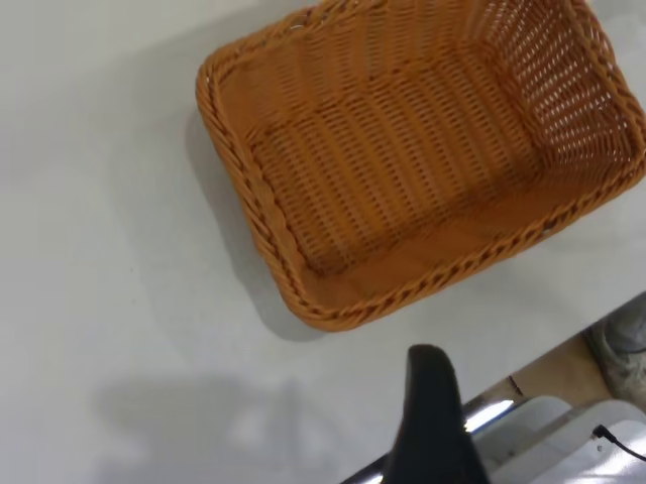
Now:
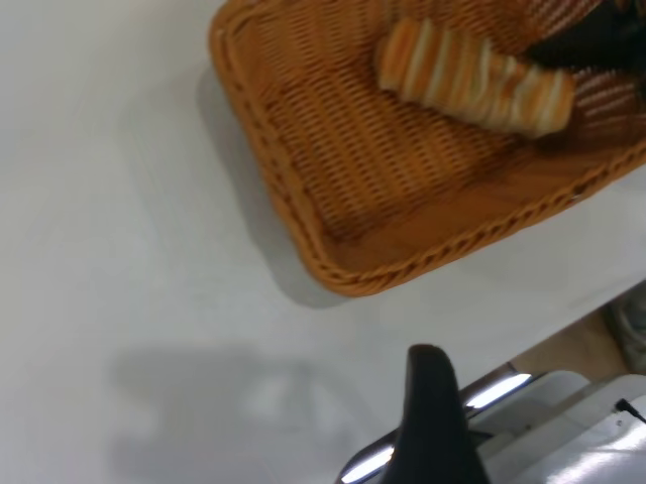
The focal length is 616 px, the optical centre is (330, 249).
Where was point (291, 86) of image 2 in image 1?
[275, 126]
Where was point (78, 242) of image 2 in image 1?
[67, 278]
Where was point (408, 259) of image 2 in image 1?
[386, 294]
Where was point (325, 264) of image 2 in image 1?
[305, 300]
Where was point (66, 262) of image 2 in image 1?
[55, 298]
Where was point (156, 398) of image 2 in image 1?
[143, 431]
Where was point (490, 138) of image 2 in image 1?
[466, 175]
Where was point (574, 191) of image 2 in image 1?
[544, 226]
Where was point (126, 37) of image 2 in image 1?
[116, 80]
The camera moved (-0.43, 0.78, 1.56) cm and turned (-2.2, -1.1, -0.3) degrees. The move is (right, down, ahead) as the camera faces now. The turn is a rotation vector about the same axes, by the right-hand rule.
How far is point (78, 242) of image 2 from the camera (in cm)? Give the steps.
Match in image 1: (67, 278)
Lens distortion: small
With the camera's turn undone = (67, 278) rotated by (2.2, 1.1, 0.3) degrees = (81, 253)
Parallax in y = 253 - 242 = 11 px
Pixels from centre = 253 - 249 = 4 px
Depth = (focal length * move down - pixels from centre * move ahead) / parallax = (616 * 0.78 - 4 * 1.56) / 11 = (480.48 - 6.24) / 11 = 474.24 / 11 = 43.1 cm
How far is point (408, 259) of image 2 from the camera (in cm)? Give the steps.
Match in image 1: (386, 294)
Lens distortion: small
With the camera's turn undone = (386, 294) rotated by (2.2, 1.1, 0.3) degrees = (398, 271)
Parallax in y = 271 - 259 = 12 px
Pixels from centre = 271 - 249 = 22 px
Depth = (focal length * move down - pixels from centre * move ahead) / parallax = (616 * 0.78 - 22 * 1.56) / 12 = (480.48 - 34.32) / 12 = 446.16 / 12 = 37.2 cm
